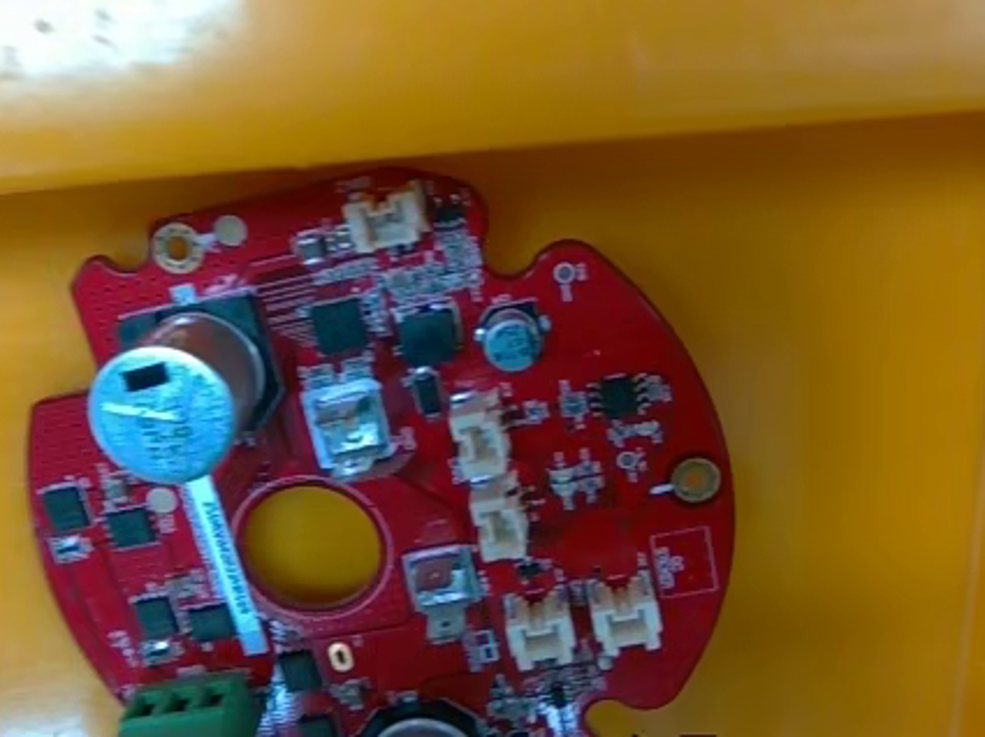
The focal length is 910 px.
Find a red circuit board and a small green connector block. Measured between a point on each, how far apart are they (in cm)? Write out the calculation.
Red circuit board: at (589, 483), depth ≈ 11.6 cm
Small green connector block: at (230, 714), depth ≈ 12.0 cm
Difference in the image plane ≈ 5.6 cm
Depth difference = 12.0 - 11.6 = 0.4 cm
Straight-line distance = √(difference in the image plane² + depth difference²) = √(5.6² + 0.4²) = 5.6 cm
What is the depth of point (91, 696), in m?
0.129
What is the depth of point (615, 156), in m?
0.115
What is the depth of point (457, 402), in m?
0.112
